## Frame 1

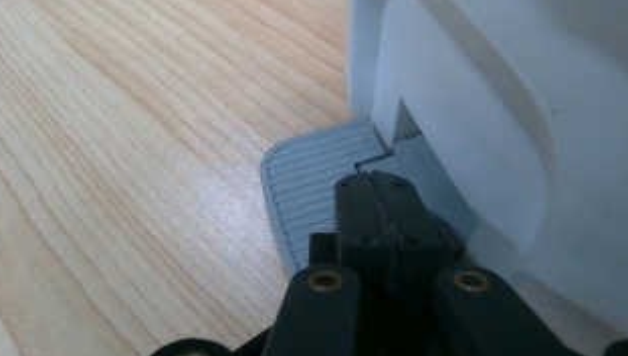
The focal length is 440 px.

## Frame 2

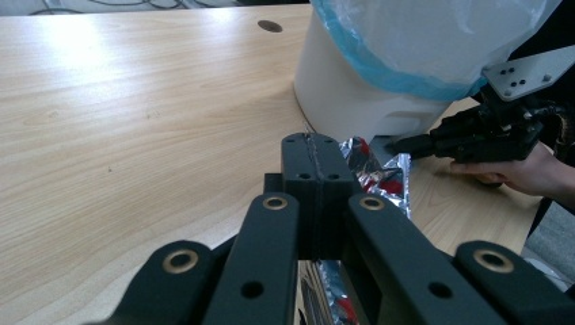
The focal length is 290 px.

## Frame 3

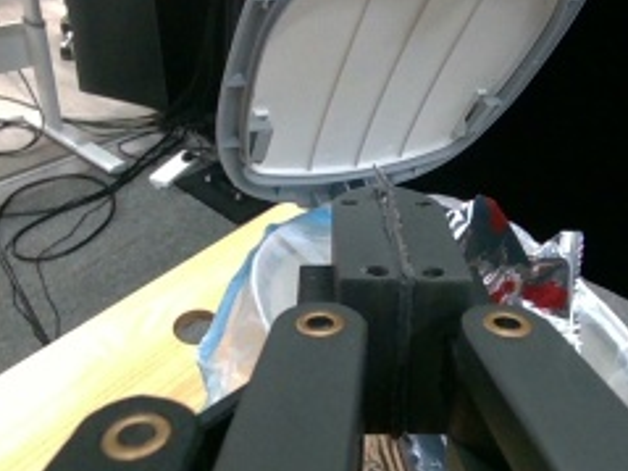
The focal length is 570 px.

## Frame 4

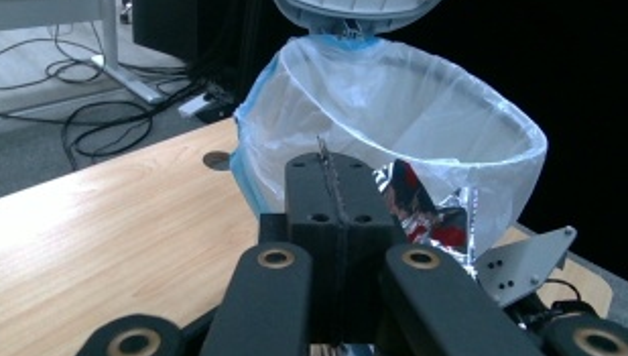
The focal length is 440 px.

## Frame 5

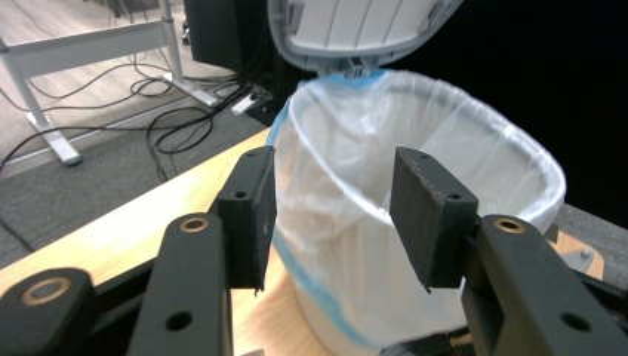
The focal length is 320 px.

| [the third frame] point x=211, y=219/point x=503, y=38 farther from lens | point x=211, y=219 |
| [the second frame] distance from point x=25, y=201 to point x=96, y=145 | 70mm |
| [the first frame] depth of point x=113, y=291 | 118mm |
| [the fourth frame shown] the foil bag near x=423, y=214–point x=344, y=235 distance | 80mm |
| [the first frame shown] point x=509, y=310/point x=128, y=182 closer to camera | point x=509, y=310 |
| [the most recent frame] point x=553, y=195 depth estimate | 213mm |
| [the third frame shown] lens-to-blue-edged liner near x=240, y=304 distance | 313mm |
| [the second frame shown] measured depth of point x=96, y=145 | 267mm |
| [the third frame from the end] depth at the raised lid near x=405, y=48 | 286mm |
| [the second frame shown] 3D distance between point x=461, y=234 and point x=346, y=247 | 292mm |
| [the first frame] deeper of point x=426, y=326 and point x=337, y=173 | point x=337, y=173 |
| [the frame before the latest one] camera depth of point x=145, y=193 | 542mm |
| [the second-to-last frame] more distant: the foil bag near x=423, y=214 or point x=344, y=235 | the foil bag near x=423, y=214 |
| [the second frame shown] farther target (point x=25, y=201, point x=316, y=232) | point x=25, y=201 |
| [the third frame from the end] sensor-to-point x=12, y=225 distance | 1625mm |
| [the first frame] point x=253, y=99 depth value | 162mm |
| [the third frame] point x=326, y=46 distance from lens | 262mm |
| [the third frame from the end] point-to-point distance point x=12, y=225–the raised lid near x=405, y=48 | 1608mm |
